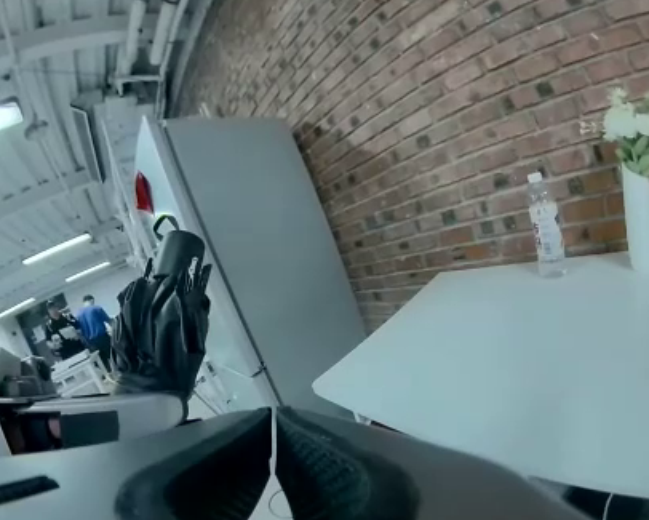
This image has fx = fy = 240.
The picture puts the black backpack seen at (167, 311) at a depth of 140mm.
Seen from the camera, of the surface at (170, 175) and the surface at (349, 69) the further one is the surface at (349, 69).
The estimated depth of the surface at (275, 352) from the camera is 698mm.
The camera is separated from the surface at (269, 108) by 1031mm.
